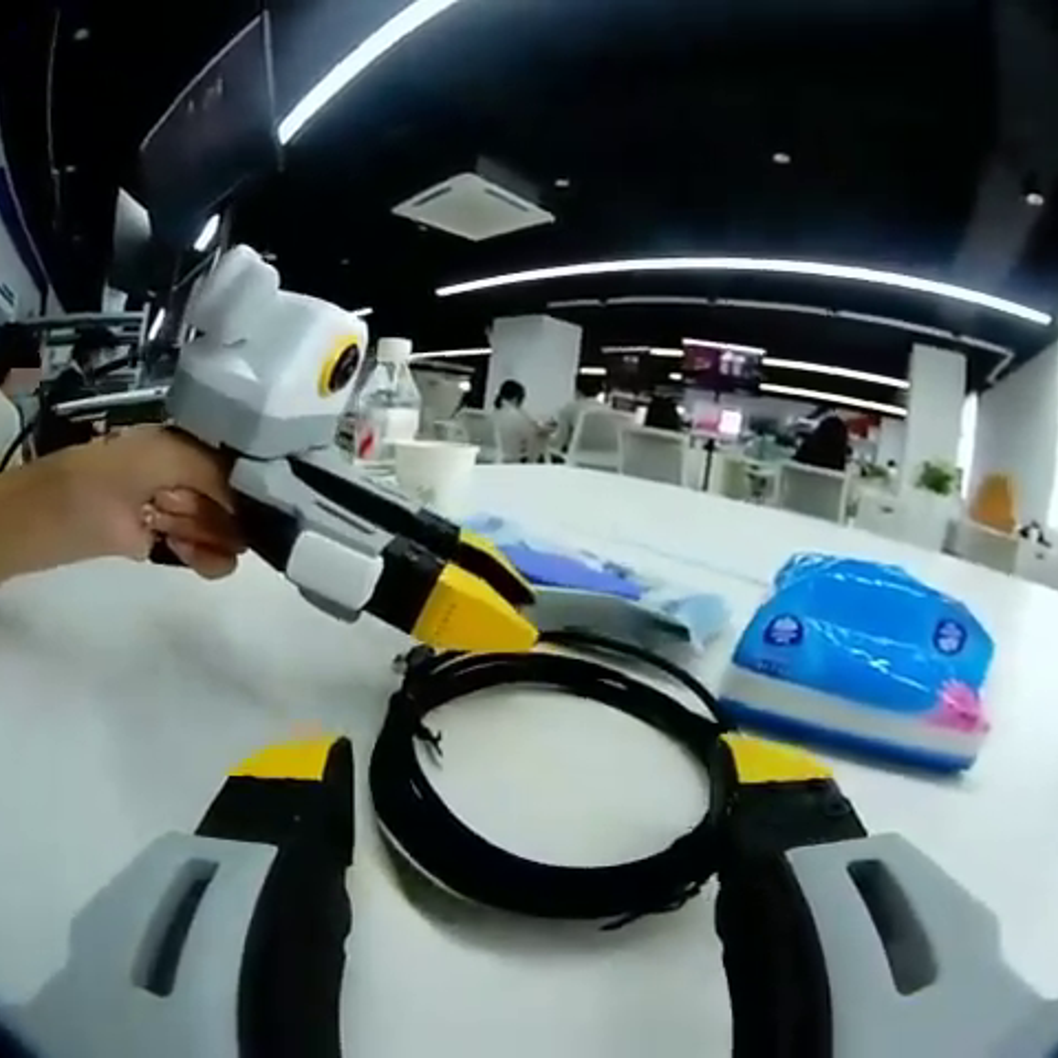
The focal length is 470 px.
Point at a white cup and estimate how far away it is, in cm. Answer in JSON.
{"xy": [433, 468], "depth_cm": 36.1}
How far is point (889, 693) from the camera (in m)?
0.140
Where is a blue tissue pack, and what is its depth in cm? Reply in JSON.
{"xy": [856, 660], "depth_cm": 15.2}
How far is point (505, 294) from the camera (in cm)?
498.5
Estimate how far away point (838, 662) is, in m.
0.155
